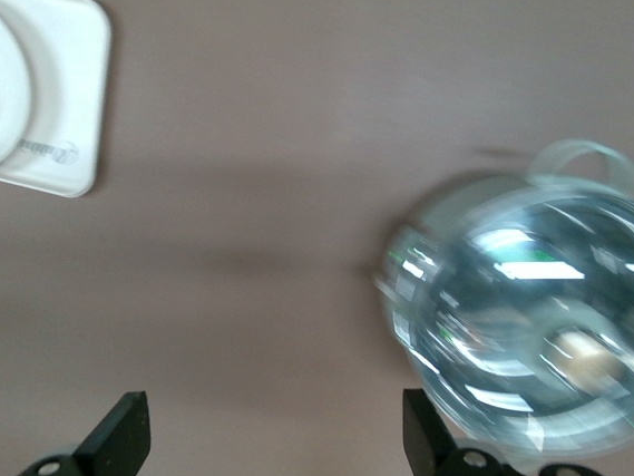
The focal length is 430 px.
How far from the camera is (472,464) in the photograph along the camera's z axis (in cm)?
10.2

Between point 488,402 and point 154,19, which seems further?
point 154,19

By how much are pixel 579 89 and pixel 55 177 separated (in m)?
0.587

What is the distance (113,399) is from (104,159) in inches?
12.55

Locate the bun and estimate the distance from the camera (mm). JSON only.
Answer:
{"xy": [586, 361], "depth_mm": 323}

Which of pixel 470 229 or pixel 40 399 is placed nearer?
pixel 470 229

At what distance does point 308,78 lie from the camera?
461 mm

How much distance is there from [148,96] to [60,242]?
21.4 centimetres

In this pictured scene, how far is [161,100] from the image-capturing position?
0.475 metres

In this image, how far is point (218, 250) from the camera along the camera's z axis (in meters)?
0.511

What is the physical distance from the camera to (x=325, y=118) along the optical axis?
0.469m

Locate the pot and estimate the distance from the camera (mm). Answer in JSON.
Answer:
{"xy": [525, 318], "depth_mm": 357}

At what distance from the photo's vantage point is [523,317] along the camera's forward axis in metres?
0.364

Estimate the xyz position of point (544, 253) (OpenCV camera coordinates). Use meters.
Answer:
(0.239, 0.016, 0.458)

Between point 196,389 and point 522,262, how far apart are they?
423 millimetres

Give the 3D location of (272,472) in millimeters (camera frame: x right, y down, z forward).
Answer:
(-61, 317, 578)

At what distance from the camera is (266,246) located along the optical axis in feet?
1.662

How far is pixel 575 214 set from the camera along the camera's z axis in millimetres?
397

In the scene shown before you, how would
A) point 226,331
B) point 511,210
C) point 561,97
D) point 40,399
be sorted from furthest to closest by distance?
point 40,399 > point 226,331 > point 561,97 > point 511,210
